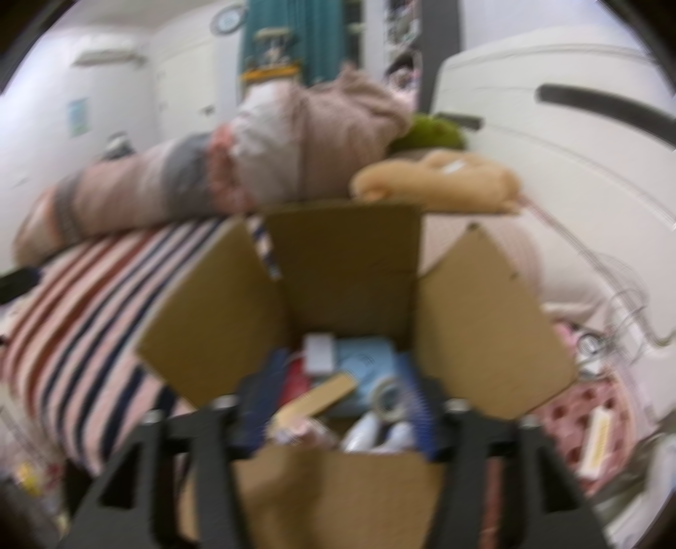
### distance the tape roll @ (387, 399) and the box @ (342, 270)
12.0 cm

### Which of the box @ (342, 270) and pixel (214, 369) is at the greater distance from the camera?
the box @ (342, 270)

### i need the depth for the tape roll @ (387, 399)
21.0 cm

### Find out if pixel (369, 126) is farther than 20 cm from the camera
yep

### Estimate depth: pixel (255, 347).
19.8 cm

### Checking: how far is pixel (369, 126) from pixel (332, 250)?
47.0 cm

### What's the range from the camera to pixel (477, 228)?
17.4 cm

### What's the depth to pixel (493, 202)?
38.0 cm

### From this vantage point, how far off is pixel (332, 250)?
21.4 cm

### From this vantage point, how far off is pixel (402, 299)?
23.6 cm

